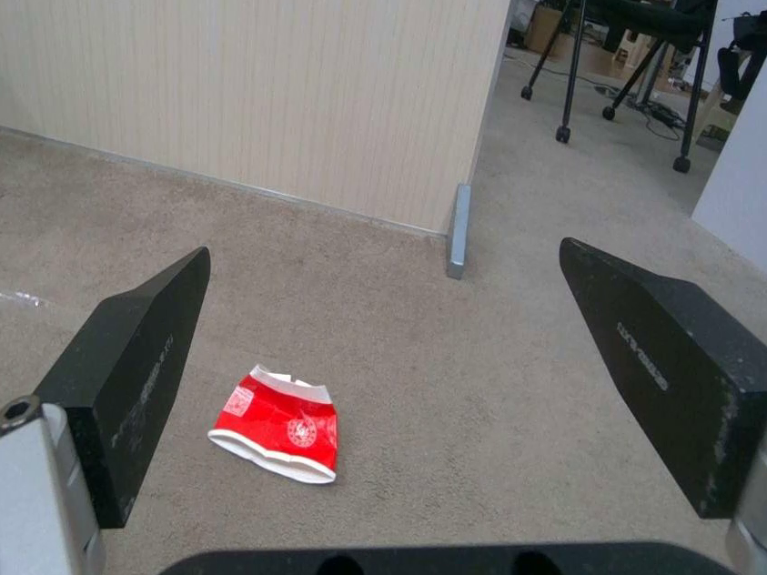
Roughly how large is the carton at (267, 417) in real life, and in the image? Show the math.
Real span ≈ 15.6 cm
Edges: (225, 402), (338, 444)
Span in pixels = √((338 − 225)² + (444 − 402)²) = 121 px
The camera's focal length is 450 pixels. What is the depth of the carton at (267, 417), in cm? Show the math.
Depth = focal length × real span ÷ span in pixels = 450 × 15.6 ÷ 121 = 58.0 cm
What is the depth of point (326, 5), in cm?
87.7
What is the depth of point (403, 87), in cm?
92.9
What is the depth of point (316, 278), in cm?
85.3
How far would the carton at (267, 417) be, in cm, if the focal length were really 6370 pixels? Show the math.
Depth = focal length × real span ÷ span in pixels = 6370 × 15.6 ÷ 121 = 821.3 cm
